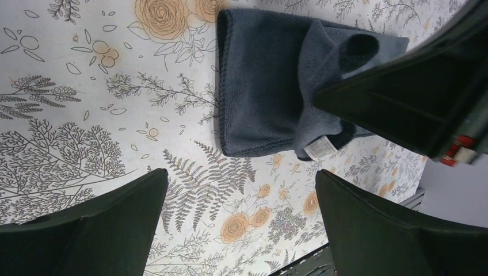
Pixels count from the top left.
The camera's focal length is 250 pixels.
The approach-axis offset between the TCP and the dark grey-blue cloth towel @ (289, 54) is 15.7cm.
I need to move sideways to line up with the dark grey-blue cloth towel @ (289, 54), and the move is 4.8cm right.
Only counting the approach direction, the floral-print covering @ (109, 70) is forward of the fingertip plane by 6.8cm.
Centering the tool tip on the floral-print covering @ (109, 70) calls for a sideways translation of 9.4cm left.
